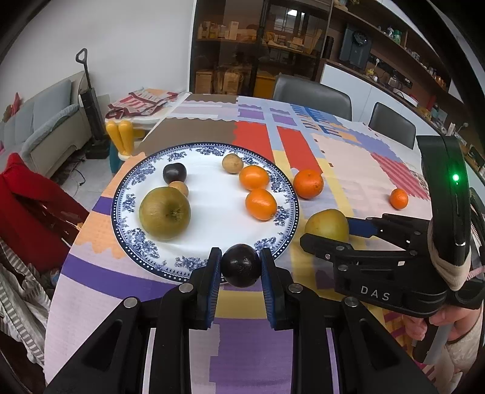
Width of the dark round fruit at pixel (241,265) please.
2.5 centimetres
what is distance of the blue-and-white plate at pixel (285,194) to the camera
22.1 centimetres
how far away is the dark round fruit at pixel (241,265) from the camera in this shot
10.3 centimetres
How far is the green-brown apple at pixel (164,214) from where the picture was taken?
14.3 centimetres
